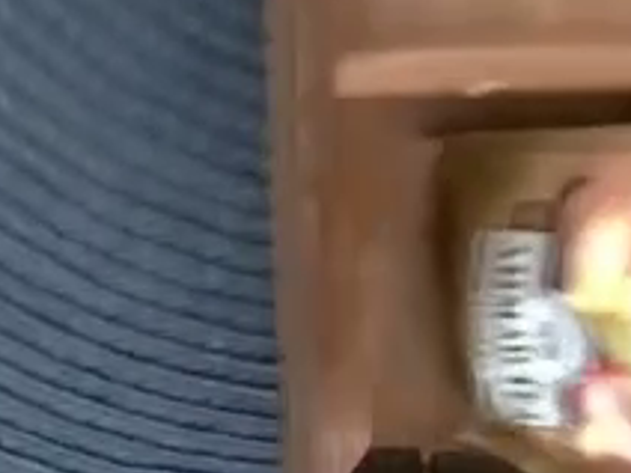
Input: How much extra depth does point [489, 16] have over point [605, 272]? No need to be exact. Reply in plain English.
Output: Relative to the camera, point [489, 16] is deeper than point [605, 272] by 1 inch.
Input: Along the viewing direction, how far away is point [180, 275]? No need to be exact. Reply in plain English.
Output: The camera's distance to point [180, 275] comes out to 6 inches.
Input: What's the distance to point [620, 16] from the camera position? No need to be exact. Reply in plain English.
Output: The camera's distance to point [620, 16] comes out to 5 inches.
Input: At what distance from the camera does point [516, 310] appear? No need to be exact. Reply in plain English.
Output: Point [516, 310] is at a depth of 5 inches.
